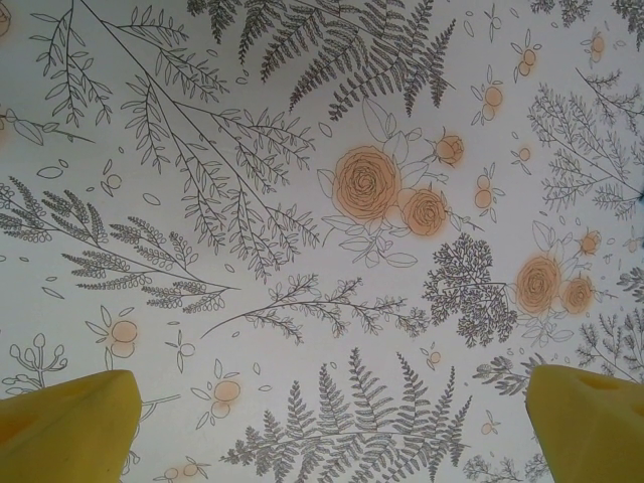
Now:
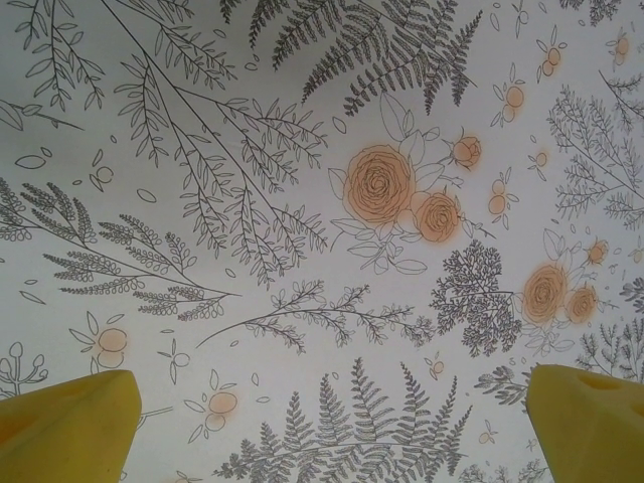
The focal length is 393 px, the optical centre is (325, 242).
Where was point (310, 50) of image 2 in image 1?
[295, 63]
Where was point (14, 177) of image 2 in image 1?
[36, 186]
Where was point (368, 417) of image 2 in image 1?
[368, 406]
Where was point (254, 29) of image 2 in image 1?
[242, 48]
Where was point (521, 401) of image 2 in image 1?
[522, 392]
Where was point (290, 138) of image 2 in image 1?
[280, 143]
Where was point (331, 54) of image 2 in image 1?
[314, 66]
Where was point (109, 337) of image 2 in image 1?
[121, 329]
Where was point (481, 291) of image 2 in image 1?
[473, 282]
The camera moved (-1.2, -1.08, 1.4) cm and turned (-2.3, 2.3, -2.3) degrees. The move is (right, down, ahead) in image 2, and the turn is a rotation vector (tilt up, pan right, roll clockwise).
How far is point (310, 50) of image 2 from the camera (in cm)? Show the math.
Same point in image 1: (295, 63)
Lens distortion: small
Without the rotation = (295, 63) rotated by (2.3, -2.3, 2.3) degrees = (286, 41)
Shift in x = 286 − 310 = -24 px
Pixels from centre = 286 − 325 = -39 px
Depth = (focal length × move right − pixels from centre × move ahead) / shift = (393 × (-1.2) − (-39) × 1.4) / (-24) = (-471.6 − (-54.6)) / (-24) = -417 / (-24) = 17.4 cm
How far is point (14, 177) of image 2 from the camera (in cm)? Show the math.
Same point in image 1: (36, 186)
Lens distortion: small
Without the rotation = (36, 186) rotated by (2.3, -2.3, 2.3) degrees = (12, 155)
Shift in y = 155 − 177 = -22 px
Pixels from centre = 155 − 242 = -87 px
Depth = (focal length × move down − pixels from centre × move ahead) / shift = (393 × (-1.08) − (-87) × 1.4) / (-22) = (-424.44 − (-121.8)) / (-22) = -302.64 / (-22) = 13.8 cm
